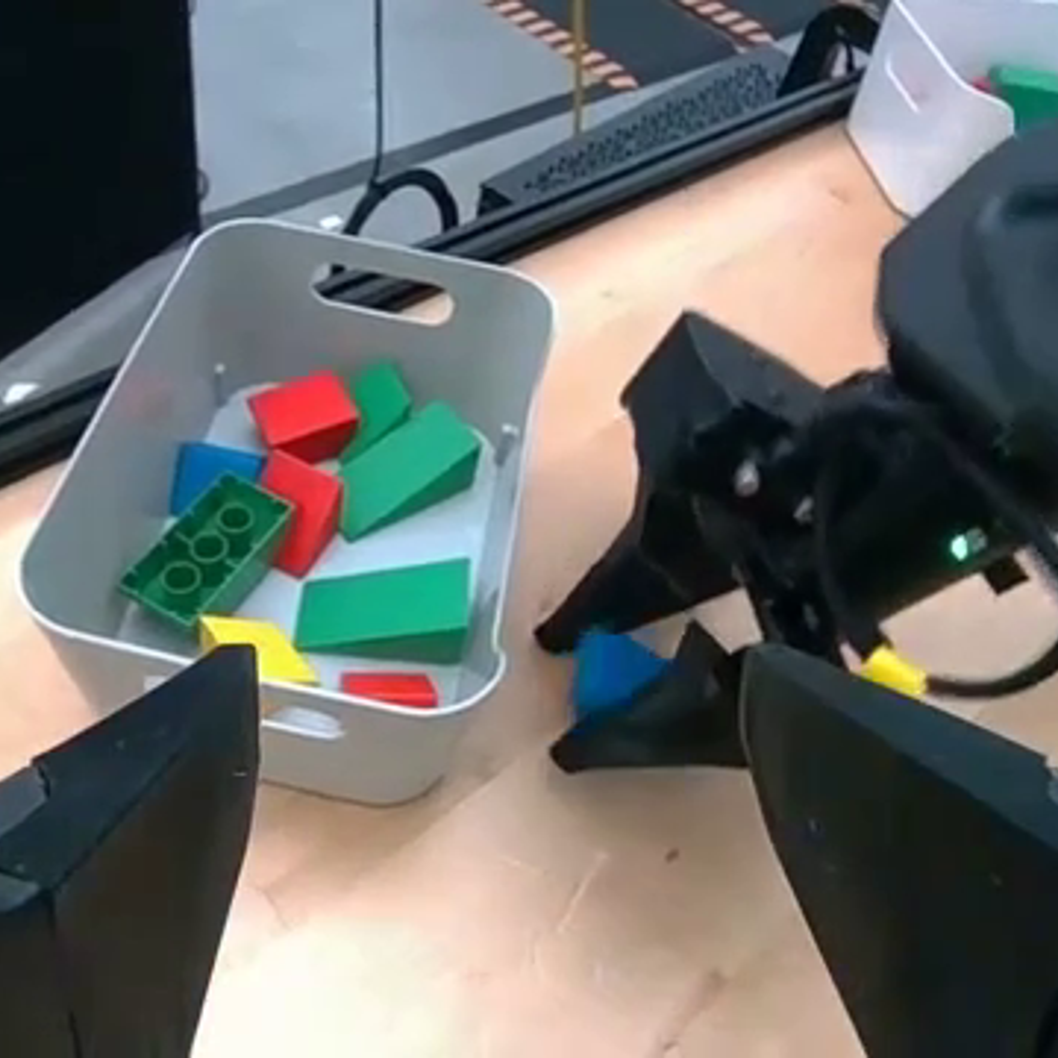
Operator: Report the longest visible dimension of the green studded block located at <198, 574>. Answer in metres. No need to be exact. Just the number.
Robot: 0.06
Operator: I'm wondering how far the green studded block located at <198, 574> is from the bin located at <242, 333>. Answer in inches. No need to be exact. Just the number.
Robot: 5
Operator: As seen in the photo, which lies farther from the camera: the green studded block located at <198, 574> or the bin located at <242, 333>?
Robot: bin
